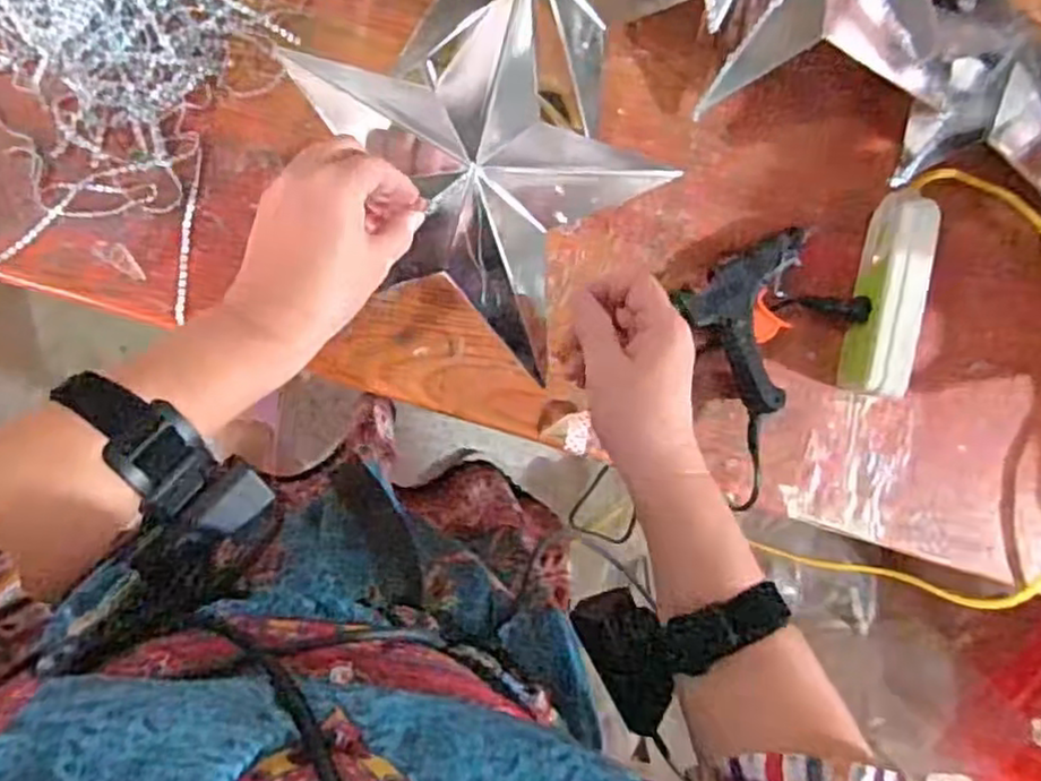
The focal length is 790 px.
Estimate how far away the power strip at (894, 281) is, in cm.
57.1
